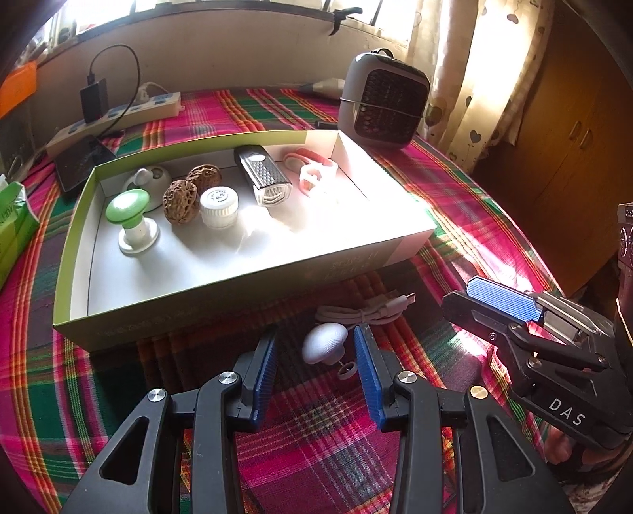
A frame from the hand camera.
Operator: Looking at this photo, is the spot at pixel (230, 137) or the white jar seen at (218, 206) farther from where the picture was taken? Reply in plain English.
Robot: The spot at pixel (230, 137), I'd say.
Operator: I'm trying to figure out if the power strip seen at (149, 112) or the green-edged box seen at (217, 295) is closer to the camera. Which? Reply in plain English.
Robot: The green-edged box is nearer.
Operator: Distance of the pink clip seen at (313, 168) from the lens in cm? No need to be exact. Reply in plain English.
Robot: 20 centimetres.
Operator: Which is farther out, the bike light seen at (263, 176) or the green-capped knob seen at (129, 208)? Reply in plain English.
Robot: The bike light is farther.
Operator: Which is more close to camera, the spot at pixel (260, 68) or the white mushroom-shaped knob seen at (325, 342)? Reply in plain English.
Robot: The white mushroom-shaped knob seen at (325, 342), I think.
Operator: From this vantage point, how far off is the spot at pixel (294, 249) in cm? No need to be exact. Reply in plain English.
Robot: 16 centimetres or so.
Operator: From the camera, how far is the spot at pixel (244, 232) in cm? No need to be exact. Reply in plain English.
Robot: Around 16 centimetres.
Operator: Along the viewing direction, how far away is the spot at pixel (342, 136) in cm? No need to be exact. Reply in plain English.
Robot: Estimated at 22 centimetres.
